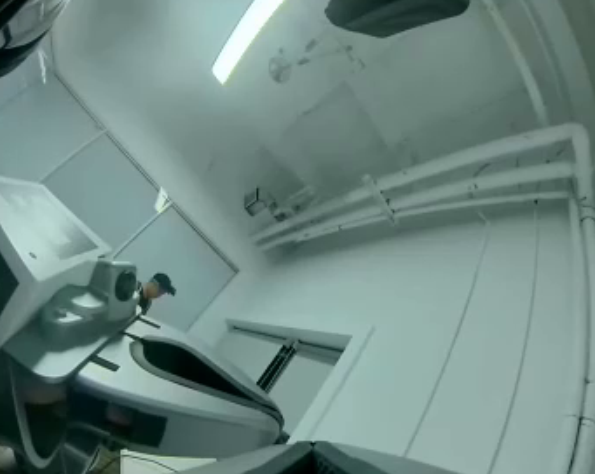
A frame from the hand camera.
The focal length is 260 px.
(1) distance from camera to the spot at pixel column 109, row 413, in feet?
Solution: 0.3
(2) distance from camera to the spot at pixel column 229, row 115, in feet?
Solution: 11.4
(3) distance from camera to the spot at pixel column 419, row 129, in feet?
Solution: 7.3
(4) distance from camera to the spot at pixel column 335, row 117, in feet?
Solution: 8.8
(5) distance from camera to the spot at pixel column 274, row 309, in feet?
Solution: 7.9
